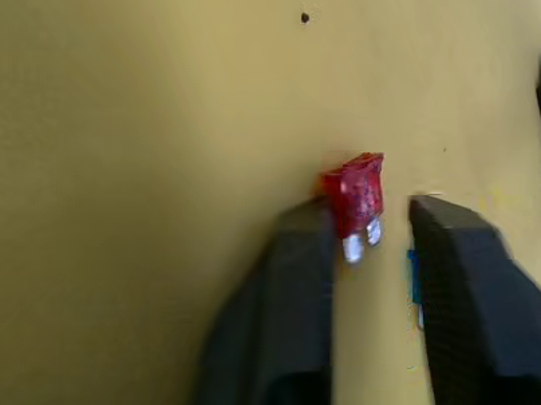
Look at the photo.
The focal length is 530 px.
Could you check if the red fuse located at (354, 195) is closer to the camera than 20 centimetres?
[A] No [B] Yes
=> B
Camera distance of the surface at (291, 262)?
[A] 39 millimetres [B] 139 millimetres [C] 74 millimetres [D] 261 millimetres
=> C
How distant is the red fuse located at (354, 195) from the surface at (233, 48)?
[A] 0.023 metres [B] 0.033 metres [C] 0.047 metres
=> B
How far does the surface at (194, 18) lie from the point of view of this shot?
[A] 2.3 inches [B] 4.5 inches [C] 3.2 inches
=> C
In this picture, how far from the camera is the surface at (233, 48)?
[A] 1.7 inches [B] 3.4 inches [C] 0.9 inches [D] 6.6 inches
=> B
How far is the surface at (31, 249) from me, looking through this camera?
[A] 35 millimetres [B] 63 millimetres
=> B
